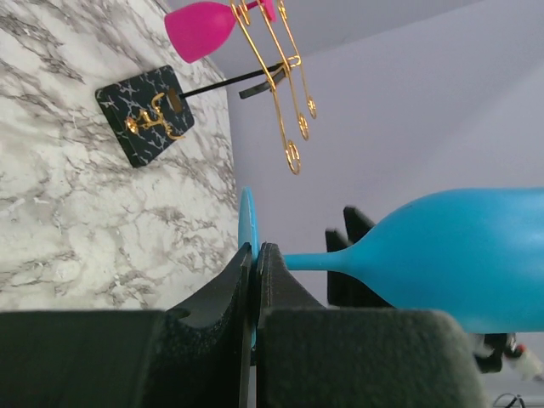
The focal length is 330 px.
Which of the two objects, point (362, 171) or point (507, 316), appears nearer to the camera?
point (507, 316)

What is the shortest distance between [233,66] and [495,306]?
1079 mm

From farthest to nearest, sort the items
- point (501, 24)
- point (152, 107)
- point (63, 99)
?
point (501, 24) → point (152, 107) → point (63, 99)

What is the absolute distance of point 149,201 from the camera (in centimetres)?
60.1

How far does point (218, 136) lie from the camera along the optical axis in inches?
37.63

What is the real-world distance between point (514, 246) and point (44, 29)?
58.5cm

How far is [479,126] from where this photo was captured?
857mm

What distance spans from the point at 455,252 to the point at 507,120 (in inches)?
34.59

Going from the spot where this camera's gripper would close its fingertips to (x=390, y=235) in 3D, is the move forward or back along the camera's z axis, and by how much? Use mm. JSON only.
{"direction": "forward", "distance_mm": 29}

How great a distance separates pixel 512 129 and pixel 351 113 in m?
0.41

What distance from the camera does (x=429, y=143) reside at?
35.06 inches

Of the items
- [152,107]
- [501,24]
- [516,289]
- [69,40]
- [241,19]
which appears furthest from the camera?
[501,24]

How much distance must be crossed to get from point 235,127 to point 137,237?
626 mm

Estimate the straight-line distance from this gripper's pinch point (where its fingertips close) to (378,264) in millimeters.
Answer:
68

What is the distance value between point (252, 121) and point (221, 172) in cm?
24.1

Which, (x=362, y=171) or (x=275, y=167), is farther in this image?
(x=275, y=167)

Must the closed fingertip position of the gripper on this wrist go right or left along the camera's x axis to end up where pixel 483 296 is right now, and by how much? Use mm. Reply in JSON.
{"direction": "right", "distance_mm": 106}

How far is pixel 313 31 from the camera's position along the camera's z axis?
959mm

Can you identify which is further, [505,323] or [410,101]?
[410,101]

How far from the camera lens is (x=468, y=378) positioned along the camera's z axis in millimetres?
30

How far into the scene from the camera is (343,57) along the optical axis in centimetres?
102.0

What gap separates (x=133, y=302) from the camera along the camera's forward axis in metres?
0.52

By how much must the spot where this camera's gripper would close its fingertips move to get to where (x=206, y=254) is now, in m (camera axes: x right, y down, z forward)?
(-0.151, 0.087, 0.615)

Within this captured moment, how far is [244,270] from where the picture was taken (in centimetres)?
10.8

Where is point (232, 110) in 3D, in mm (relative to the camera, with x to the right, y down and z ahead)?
(-142, -327, 1105)

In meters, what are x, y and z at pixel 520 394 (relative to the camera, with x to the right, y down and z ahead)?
(0.553, 0.419, 0.744)

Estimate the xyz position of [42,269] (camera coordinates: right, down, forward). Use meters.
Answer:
(-0.274, 0.071, 0.387)
